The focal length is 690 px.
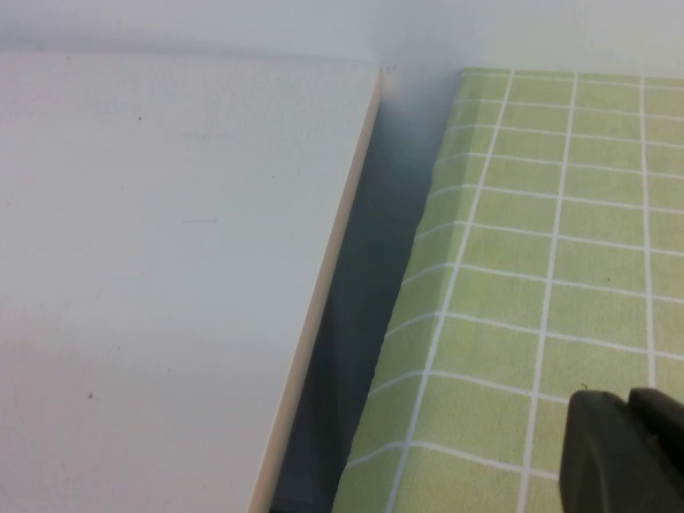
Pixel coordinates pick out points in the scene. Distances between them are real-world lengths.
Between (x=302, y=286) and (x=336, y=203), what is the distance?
0.274 ft

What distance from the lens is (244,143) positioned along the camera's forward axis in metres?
0.508

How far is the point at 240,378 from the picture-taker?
33.1cm

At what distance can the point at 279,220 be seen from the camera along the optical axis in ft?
1.419

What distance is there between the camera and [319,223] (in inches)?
16.85

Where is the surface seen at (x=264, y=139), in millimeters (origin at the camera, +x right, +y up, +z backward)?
(-57, 86, -512)

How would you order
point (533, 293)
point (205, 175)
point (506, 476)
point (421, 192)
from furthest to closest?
point (421, 192) → point (205, 175) → point (533, 293) → point (506, 476)

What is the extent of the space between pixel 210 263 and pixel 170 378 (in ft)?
0.285

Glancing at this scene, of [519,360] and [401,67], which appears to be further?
[401,67]

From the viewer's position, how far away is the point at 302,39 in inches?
23.29

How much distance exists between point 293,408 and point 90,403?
3.69 inches

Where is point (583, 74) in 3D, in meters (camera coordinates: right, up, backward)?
(0.188, 0.142, -0.546)

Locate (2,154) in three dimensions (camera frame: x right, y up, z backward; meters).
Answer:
(-0.244, 0.073, -0.507)

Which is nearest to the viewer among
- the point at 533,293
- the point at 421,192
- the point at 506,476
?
the point at 506,476

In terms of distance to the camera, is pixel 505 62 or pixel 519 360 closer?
pixel 519 360

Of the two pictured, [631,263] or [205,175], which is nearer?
[631,263]

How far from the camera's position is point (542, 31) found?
0.536m

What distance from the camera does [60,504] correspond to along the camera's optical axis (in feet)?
0.925

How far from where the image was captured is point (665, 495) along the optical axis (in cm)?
7.8

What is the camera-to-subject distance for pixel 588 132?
0.476 meters

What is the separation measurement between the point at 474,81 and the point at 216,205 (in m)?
0.234

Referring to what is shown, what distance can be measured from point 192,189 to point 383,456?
0.249 m

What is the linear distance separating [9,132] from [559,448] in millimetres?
455
